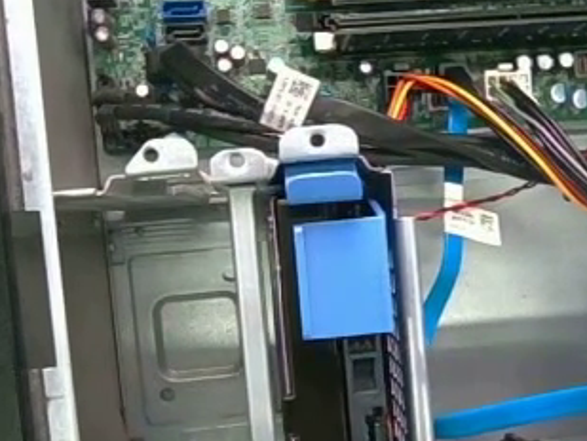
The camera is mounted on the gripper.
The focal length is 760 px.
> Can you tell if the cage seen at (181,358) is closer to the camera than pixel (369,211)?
no
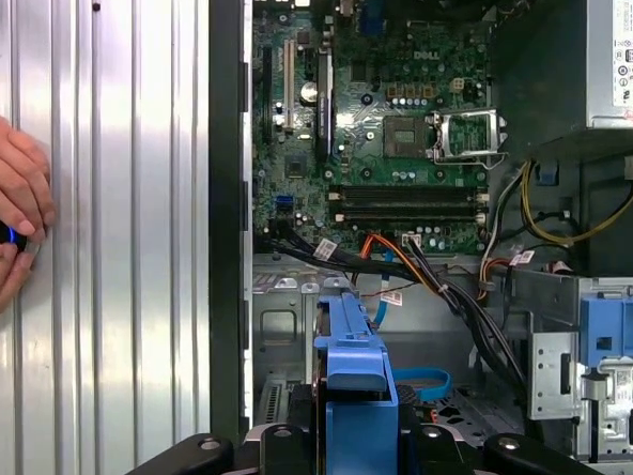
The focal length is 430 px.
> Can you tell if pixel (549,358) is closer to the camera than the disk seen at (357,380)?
no
